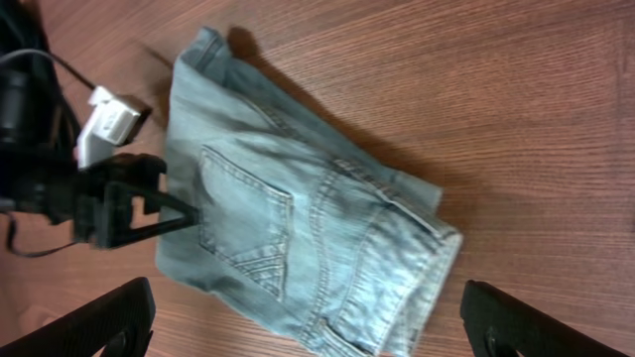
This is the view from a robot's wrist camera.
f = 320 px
The off-center distance of the jeans @ x=320, y=247 from the gripper centerline is 0.4 cm right.
Along the gripper's pointing direction, the jeans @ x=320, y=247 lies ahead of the fingertips by 14.0 cm.
